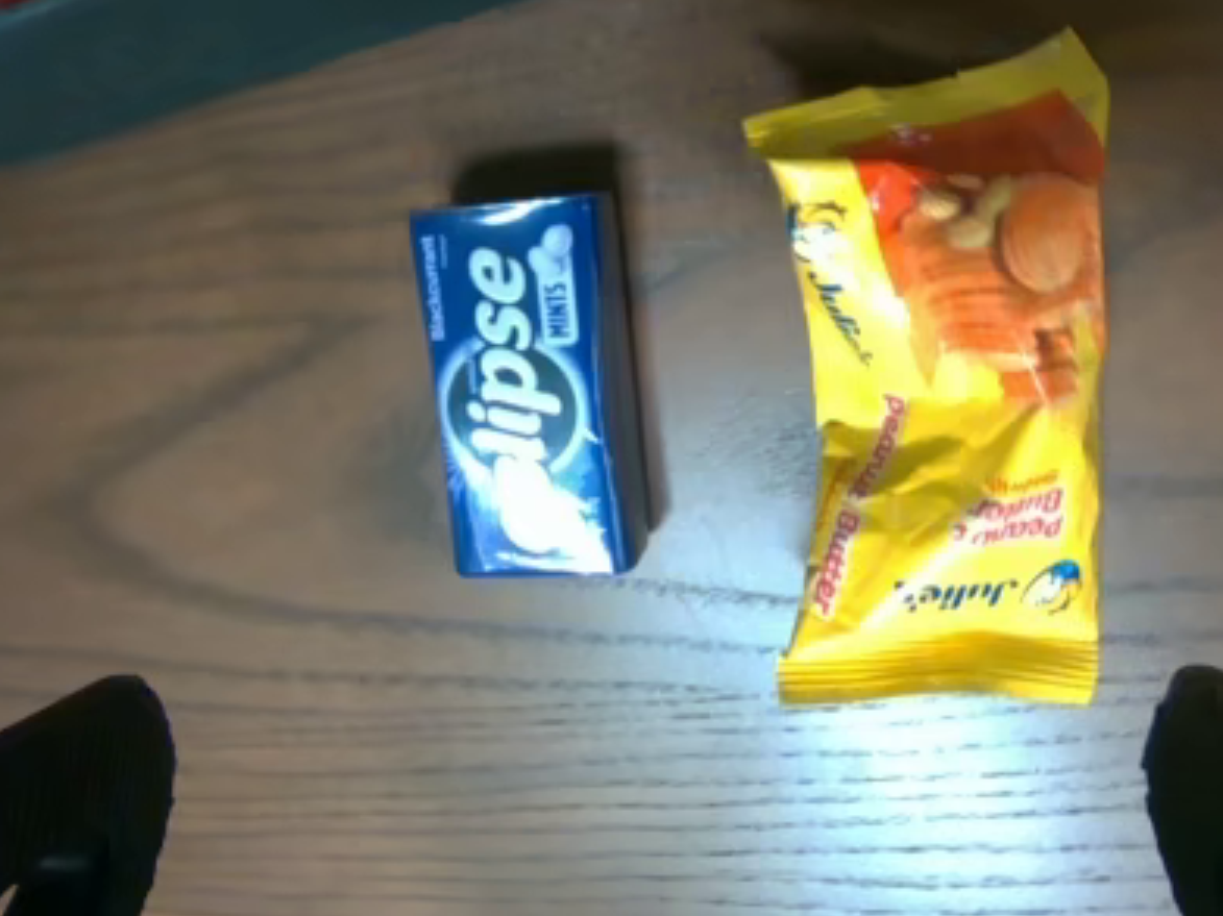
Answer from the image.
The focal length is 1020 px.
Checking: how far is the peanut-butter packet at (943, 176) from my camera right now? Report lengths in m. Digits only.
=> 0.168
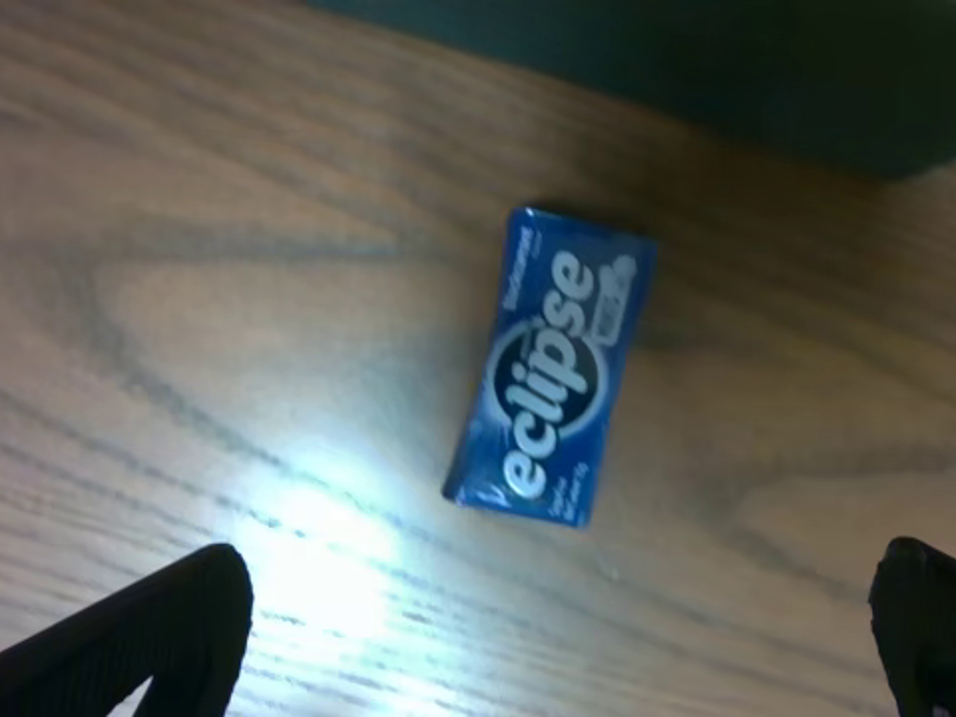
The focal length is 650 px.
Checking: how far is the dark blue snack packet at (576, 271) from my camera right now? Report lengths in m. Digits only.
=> 0.162
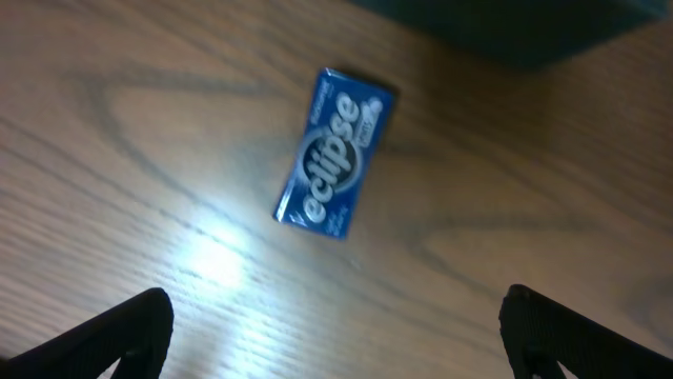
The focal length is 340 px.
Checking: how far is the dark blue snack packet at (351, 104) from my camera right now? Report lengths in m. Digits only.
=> 0.163
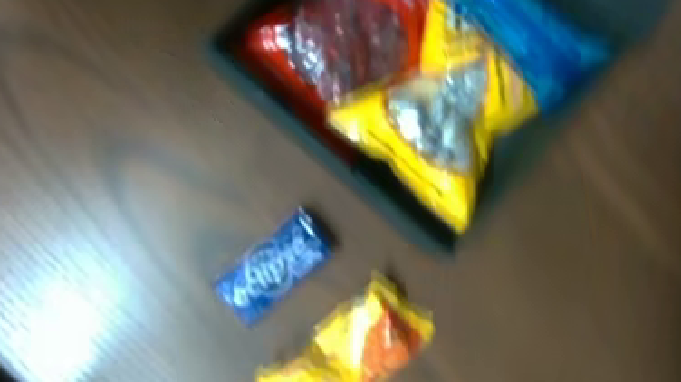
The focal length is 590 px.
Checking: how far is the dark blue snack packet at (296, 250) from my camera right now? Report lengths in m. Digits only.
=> 0.399
